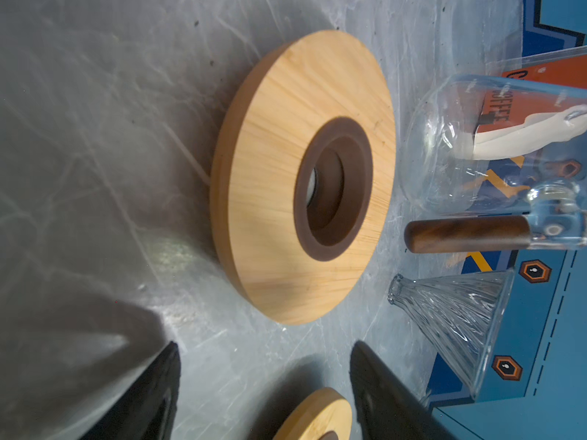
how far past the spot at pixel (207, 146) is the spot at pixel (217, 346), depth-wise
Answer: Approximately 2.5 cm.
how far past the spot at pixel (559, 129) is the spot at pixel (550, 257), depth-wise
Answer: Approximately 38.5 cm.
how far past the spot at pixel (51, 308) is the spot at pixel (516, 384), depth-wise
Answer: Approximately 49.4 cm.
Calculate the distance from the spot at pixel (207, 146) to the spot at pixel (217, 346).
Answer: Approximately 8.7 cm.
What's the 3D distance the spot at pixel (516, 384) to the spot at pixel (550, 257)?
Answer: Approximately 25.1 cm.
